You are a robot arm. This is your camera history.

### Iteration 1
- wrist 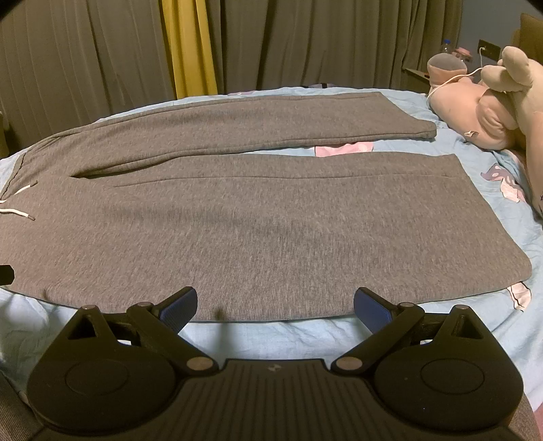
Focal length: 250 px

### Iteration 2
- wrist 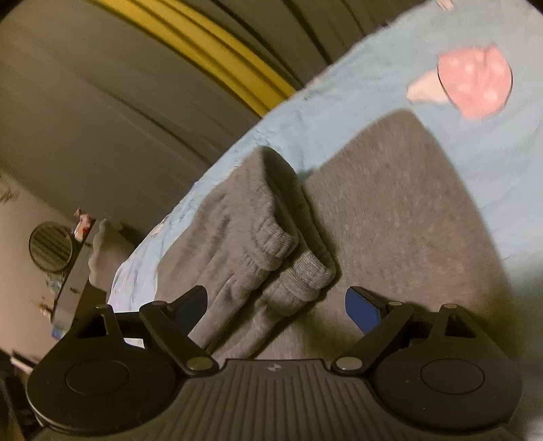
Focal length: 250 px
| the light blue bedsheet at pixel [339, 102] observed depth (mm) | 329 |
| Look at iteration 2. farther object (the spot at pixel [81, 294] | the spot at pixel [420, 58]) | spot at pixel [81, 294] |
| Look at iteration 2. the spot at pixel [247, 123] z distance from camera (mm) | 1192 |
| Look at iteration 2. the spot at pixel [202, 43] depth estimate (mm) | 860 |
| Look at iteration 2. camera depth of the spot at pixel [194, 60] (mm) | 937 |
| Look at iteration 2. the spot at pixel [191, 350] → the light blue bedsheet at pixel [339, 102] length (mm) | 366 |
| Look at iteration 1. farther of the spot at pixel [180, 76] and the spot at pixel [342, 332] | spot at pixel [180, 76] |
